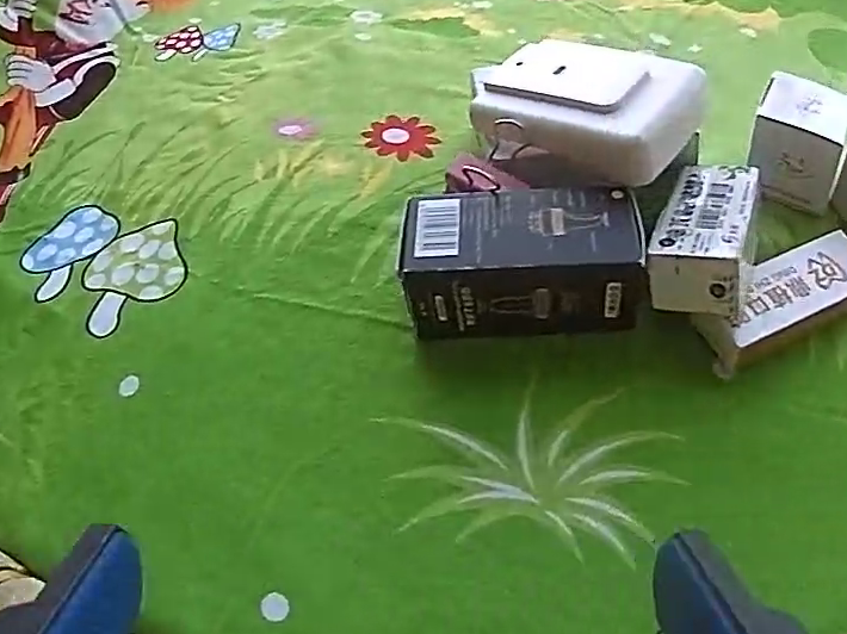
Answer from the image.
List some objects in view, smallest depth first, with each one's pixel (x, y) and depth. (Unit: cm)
small white box: [698, 248]; 23.1 cm
black box: [556, 260]; 23.9 cm
small white box: [616, 115]; 25.0 cm

